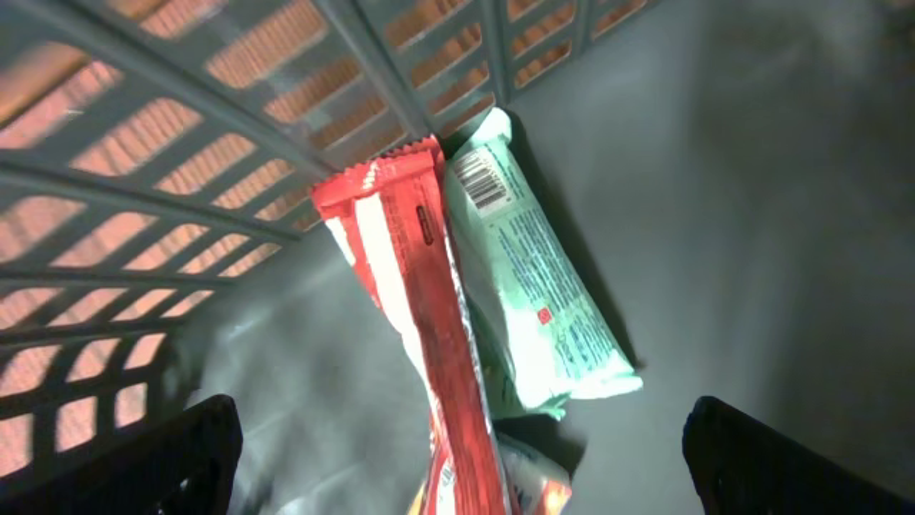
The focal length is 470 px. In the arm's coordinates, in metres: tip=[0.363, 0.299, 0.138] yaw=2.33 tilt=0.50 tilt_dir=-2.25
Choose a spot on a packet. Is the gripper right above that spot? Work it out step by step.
Packet: at (541, 324)
Going straight down, the gripper lands at: (471, 367)
Gap right in the picture ≈ 0.026 m
Gap up in the picture ≈ 0.013 m
Picture right, in the arm's axes = (cos(yaw), sin(yaw)) = (cos(2.33), sin(2.33)) = (-0.688, 0.725)
Picture up, in the arm's axes = (-sin(yaw), cos(yaw)) = (-0.725, -0.688)
Move = gap right · picture right + gap up · picture up = 0.026 · (-0.688, 0.725) + 0.013 · (-0.725, -0.688) = (-0.027, 0.010) m
Goal = tip + move = (0.363, 0.299) + (-0.027, 0.010) = (0.336, 0.309) m
Length of the move = √((-0.027)² + 0.010²) = 0.029 m
Lined up (within 0.02 m)? 0.029 ≥ 0.02, so no
